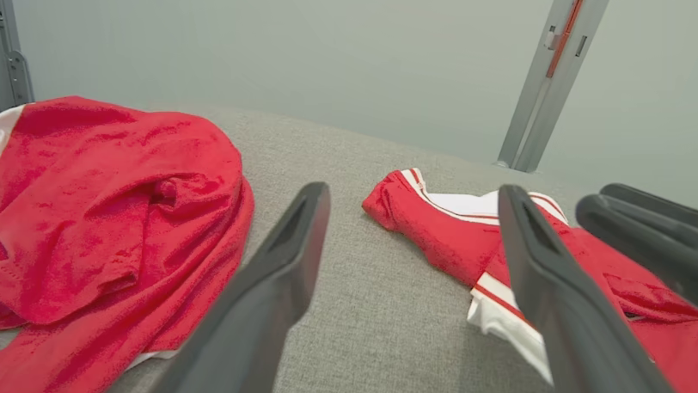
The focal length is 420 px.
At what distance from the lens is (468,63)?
2.342 ft

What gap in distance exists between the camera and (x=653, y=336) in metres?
0.27

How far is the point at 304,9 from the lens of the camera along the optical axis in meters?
0.73

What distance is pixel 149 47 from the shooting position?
825mm

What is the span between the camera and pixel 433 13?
26.96 inches

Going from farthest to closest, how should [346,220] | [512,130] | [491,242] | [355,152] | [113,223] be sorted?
[512,130] > [355,152] > [346,220] > [491,242] > [113,223]

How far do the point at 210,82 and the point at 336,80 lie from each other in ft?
0.82

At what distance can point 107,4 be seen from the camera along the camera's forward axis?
79.8 centimetres

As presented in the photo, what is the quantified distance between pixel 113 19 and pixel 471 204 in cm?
78.1

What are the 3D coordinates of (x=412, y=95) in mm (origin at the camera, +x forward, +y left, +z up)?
(767, -118, 189)

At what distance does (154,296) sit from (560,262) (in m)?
0.21

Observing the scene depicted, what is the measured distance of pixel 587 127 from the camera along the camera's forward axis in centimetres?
71.8

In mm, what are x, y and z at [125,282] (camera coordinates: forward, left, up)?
(240, 118, -46)

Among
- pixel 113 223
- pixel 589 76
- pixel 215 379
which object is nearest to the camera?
pixel 215 379

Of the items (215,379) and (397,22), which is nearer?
(215,379)

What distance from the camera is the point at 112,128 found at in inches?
13.55

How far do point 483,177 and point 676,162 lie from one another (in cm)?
53.8

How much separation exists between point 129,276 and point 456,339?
19.0 centimetres

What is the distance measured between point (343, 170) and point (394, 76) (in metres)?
0.41

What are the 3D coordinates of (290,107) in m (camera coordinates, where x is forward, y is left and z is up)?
(0.829, 0.111, 0.174)

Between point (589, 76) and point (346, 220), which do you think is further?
point (589, 76)

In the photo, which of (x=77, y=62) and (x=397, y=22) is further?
(x=77, y=62)

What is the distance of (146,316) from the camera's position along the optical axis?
0.747ft
